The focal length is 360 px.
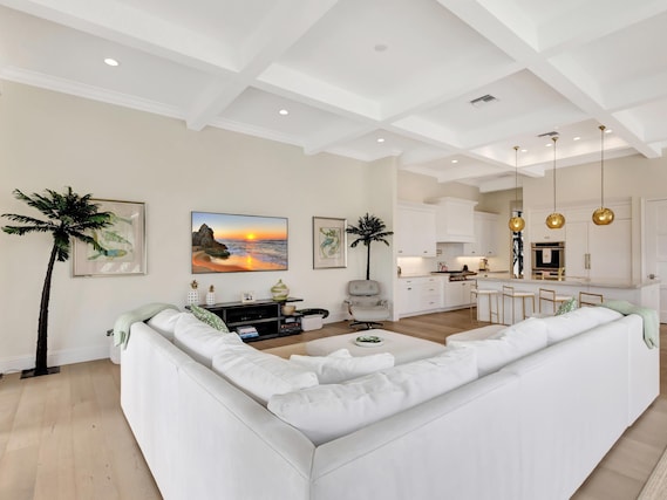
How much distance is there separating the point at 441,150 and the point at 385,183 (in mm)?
1148

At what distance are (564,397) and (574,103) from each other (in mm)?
3605

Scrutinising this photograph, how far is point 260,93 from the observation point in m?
4.33

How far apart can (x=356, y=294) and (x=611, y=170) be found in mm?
5406

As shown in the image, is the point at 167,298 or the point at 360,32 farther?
the point at 167,298

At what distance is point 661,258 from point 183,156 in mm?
8115

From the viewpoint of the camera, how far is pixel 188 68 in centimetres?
376

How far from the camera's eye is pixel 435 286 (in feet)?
24.8

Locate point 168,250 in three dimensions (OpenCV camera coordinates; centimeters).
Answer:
(-221, 0, 480)

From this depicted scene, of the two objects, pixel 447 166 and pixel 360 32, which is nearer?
pixel 360 32

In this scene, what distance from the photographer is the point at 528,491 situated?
1.49 m

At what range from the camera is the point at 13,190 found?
3.85 meters

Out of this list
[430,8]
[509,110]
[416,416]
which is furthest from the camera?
[509,110]

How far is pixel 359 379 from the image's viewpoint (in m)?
1.39

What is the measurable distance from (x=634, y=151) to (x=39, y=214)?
9087mm

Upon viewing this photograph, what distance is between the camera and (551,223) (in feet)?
19.2

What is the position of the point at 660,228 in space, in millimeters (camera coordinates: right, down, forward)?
(5802, -375, 6269)

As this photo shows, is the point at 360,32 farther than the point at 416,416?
Yes

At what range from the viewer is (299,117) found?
510cm

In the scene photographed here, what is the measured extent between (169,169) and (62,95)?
1320 millimetres

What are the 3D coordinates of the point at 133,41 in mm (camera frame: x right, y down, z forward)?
(-1630, -1698, 2925)

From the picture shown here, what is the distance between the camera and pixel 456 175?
793 cm

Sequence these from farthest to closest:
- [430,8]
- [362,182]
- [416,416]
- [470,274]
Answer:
[470,274] → [362,182] → [430,8] → [416,416]
